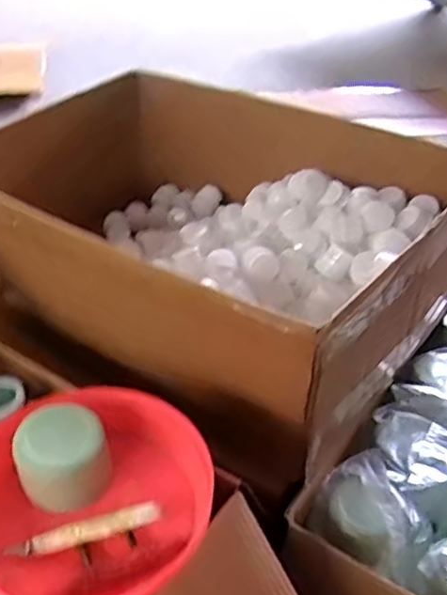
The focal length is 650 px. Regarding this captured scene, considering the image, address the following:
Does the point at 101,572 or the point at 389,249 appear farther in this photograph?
the point at 389,249

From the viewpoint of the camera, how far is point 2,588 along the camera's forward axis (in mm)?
510

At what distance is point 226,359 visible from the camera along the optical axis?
70.0cm

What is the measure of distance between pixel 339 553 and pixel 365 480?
0.09 metres

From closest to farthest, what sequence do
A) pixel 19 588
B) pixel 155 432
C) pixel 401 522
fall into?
pixel 19 588, pixel 155 432, pixel 401 522

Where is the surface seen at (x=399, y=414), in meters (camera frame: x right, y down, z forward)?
(0.234, 0.156, 0.888)

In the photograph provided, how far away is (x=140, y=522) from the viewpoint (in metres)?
0.55

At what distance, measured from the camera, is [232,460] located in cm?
77.7

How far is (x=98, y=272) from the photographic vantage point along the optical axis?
2.356 ft

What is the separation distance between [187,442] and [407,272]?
0.36 m

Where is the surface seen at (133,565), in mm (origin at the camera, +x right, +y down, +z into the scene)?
(-74, 218, 521)

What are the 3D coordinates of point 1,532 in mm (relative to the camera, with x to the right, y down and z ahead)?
(-194, 206, 552)

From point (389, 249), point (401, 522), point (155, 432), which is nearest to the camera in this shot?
point (155, 432)

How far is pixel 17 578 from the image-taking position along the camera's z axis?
1.716ft

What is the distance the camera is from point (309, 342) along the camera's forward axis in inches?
24.84

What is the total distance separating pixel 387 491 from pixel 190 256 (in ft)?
1.22

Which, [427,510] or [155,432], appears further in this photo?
[427,510]

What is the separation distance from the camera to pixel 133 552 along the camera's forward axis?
0.53 metres

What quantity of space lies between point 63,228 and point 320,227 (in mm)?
350

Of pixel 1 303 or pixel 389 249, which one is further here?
pixel 1 303

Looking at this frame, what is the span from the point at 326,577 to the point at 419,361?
34.5 cm

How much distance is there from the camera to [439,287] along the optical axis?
1013 millimetres

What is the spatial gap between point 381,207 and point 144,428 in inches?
19.23
